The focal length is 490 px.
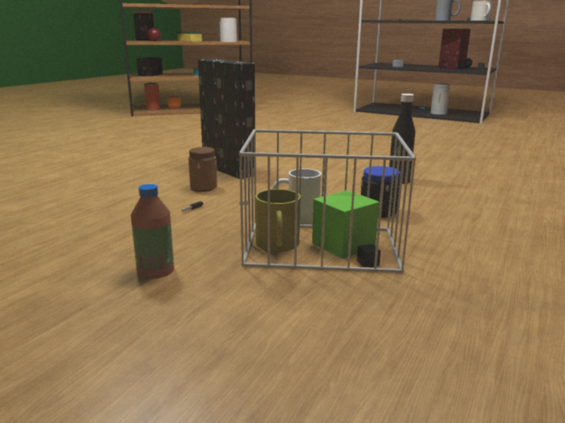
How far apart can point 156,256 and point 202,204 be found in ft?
1.13

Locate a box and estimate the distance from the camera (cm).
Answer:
(227, 111), 130.4 cm

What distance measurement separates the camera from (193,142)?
5.735ft

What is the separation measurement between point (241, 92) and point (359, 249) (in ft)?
1.93

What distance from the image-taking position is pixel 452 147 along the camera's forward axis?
5.602 ft

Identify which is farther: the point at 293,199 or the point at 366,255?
the point at 293,199

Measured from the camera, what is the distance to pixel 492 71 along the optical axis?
217.8cm

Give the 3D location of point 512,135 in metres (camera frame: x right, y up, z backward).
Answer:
(0.899, 0.300, -1.919)

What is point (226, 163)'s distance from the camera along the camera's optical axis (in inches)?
53.70

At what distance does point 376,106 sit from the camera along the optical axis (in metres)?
2.48

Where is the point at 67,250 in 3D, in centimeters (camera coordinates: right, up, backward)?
(-39.7, -7.2, -90.6)

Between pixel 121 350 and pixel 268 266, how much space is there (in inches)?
11.66

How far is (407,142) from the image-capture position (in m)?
1.27

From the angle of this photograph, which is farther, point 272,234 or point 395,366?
point 272,234

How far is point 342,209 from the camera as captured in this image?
2.826 ft

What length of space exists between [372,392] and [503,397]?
5.83 inches

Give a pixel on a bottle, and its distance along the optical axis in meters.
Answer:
(152, 235), 0.782 meters

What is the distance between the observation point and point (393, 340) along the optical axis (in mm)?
658

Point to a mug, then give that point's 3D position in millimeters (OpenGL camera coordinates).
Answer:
[278, 220], at (-7, -15, -856)

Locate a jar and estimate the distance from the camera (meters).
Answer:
(203, 169), 1.204 meters

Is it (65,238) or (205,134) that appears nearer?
(65,238)
